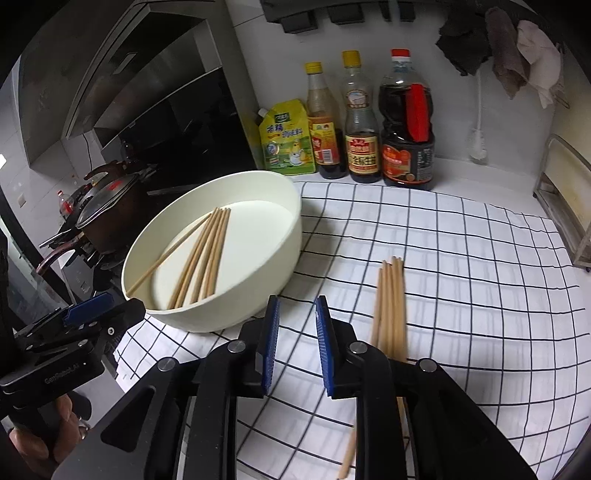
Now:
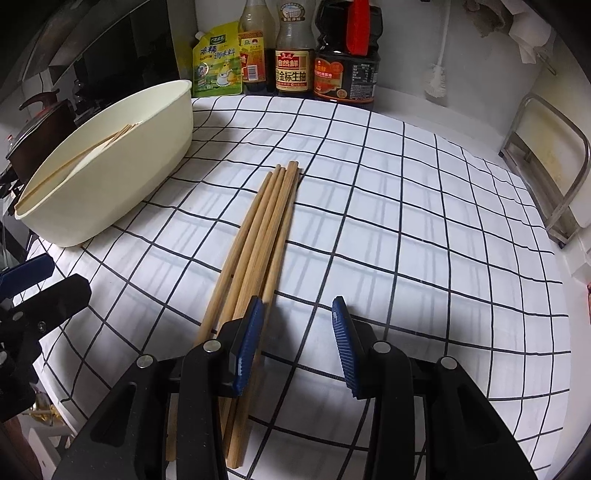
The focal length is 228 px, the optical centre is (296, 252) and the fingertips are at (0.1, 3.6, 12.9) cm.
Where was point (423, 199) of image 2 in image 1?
[484, 272]
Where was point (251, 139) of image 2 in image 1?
[351, 232]
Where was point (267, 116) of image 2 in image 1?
[356, 206]
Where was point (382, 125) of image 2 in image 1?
[447, 206]
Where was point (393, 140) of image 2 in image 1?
[457, 220]
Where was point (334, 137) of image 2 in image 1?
[414, 225]
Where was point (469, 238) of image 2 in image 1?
[515, 295]
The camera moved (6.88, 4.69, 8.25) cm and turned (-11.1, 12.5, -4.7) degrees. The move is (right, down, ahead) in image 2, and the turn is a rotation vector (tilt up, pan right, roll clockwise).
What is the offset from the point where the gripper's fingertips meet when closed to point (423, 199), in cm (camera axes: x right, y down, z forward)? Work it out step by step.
In image 1: (484, 272)
Lens distortion: too large to triangulate
Estimated depth ≈ 19.4 cm
Right of the camera ≈ 12.5 cm
Down from the camera ≈ -5.1 cm
From the fingertips = (right, down, depth) − fingertips = (12.5, -5.1, 19.4) − (0.1, 3.6, 12.9) = (12.4, -8.7, 6.5) cm
If I closed now, would that point be between the fingertips? no
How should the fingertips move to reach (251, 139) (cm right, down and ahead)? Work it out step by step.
In image 1: (351, 232)
Lens distortion: too large to triangulate
Estimated depth ≈ 24.9 cm
Right of the camera ≈ -5.5 cm
Down from the camera ≈ -13.8 cm
From the fingertips = (right, down, depth) − fingertips = (-5.5, -13.8, 24.9) − (0.1, 3.6, 12.9) = (-5.6, -17.4, 12.0) cm
If I closed now, would that point be between the fingertips? no
